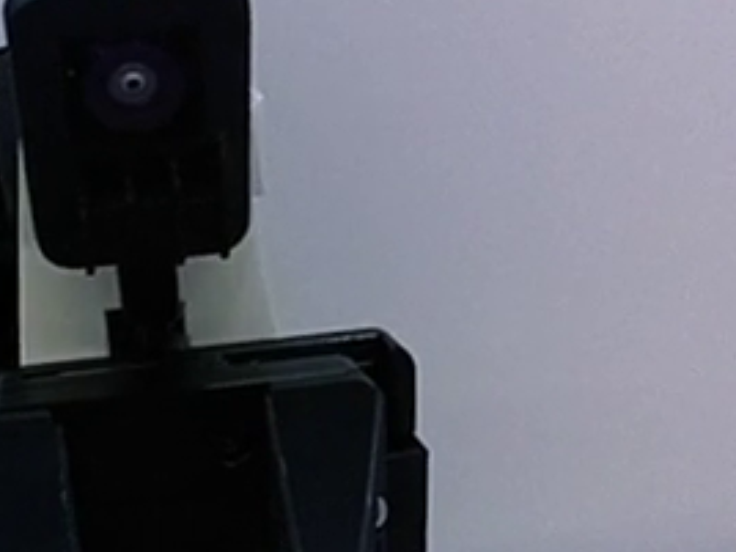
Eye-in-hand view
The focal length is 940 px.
- Give me the range from the camera to the surface at 704,196.
- 26.8 inches
- Report the depth value at the surface at 454,254.
- 25.9 inches
- What's the distance to the surface at 460,215 from the camera position?
- 25.6 inches
- Depth reading at the surface at 707,383?
- 28.7 inches
